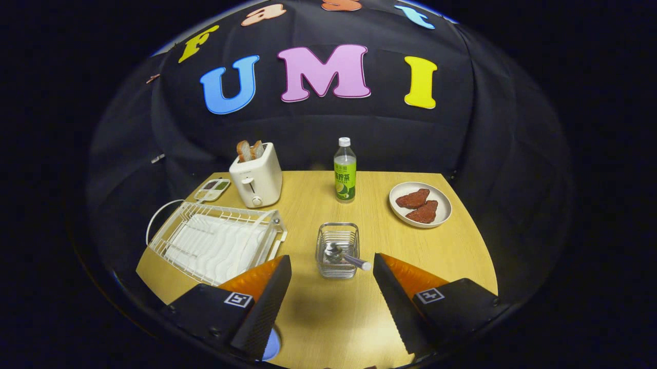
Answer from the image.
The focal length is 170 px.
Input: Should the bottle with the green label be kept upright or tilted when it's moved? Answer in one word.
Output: Upright
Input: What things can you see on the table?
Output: There is a toaster with bread in it, a bottle, a bowl holding two brown pieces of food, a dish rack, a divided dish and a clear container with a utensil in it.
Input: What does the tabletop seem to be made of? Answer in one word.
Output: Wood
Input: Guess how far the bottle at pixel (344, 171) is from the lens.
Output: 0.435 metres
Input: Say the depth of the point at (234, 103).
Output: 0.536 metres
Input: what is the distance from camera to the point at (264, 197) minus the distance to the point at (424, 219)
Output: 0.089 metres
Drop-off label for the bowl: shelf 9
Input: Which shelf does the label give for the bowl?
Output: The label says the bowl goes on shelf 9.
